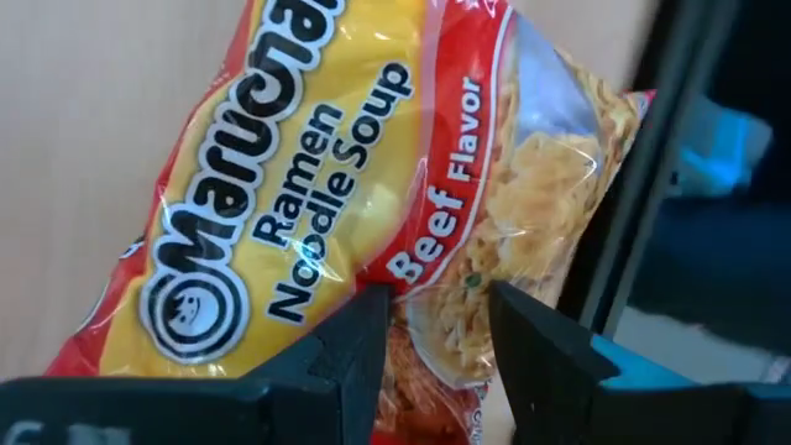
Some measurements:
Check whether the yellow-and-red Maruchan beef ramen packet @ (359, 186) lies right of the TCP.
no
